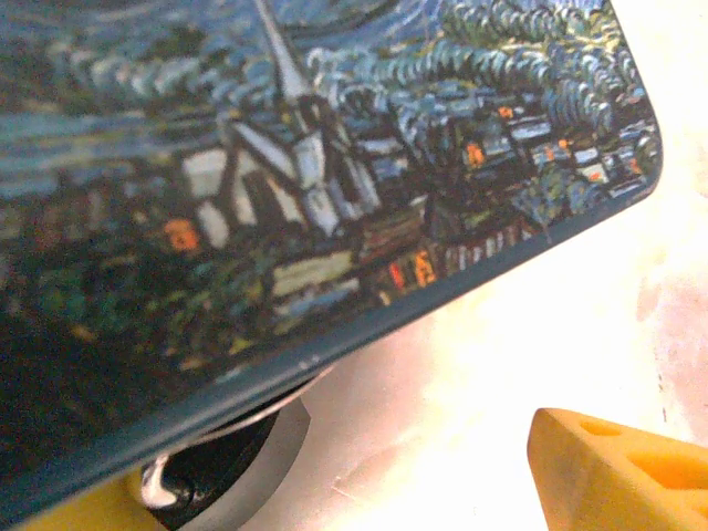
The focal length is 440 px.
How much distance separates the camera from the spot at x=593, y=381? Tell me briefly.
Around 6.8 inches.

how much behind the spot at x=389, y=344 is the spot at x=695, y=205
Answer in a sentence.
The gap is 4.7 inches.

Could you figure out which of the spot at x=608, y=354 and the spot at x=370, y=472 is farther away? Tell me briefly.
The spot at x=608, y=354, by depth.

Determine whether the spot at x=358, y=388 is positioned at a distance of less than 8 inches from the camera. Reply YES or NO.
YES

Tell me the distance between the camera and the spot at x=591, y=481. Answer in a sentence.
Its depth is about 2.8 inches.

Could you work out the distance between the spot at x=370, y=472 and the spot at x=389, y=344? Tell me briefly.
~1.4 inches

